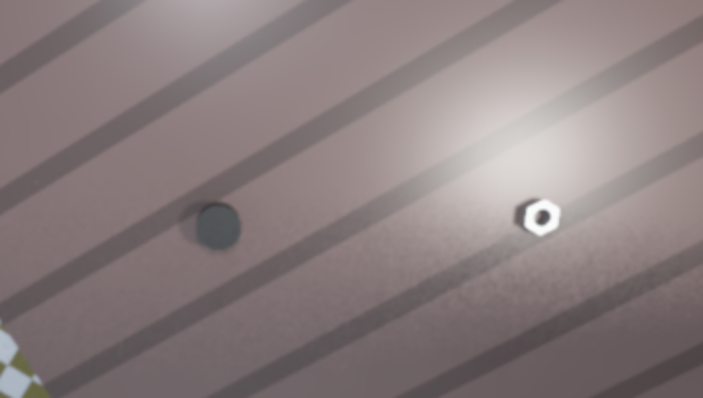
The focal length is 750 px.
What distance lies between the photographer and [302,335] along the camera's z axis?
0.34m

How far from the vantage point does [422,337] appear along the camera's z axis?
13.97 inches

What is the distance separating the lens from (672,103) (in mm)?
362

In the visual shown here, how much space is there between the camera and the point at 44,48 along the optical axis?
1.009 feet

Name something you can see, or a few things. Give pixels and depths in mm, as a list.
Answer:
- cap (219, 225): 319 mm
- nut (546, 221): 355 mm

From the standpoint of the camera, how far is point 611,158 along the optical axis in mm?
360
